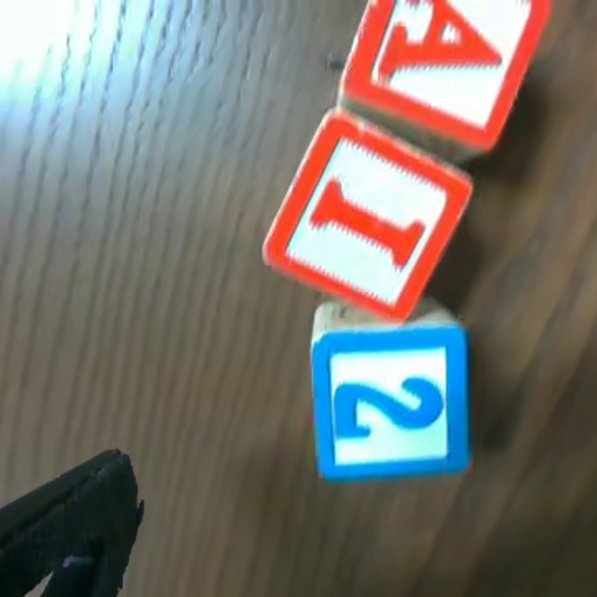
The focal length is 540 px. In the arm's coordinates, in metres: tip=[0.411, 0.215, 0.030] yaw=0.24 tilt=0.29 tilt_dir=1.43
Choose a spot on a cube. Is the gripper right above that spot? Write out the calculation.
Cube: pixel (448, 60)
Going straight down, the gripper lands at: (366, 466)
Gap right in the picture ≈ 0.014 m
Gap up in the picture ≈ 0.076 m
Picture right, in the arm's axes = (cos(yaw), sin(yaw)) = (cos(0.24), sin(0.24)) = (0.971, 0.238)
Picture up, in the arm's axes = (-sin(yaw), cos(yaw)) = (-0.238, 0.971)
Move = gap right × picture right + gap up × picture up = 0.014 × (0.971, 0.238) + 0.076 × (-0.238, 0.971) = (-0.004, 0.077) m
Goal = tip + move = (0.411, 0.215) + (-0.004, 0.077) = (0.407, 0.292) m
Length of the move = √((-0.004)² + 0.077²) = 0.077 m
Lined up (within 0.02 m)? 0.077 ≥ 0.02, so no
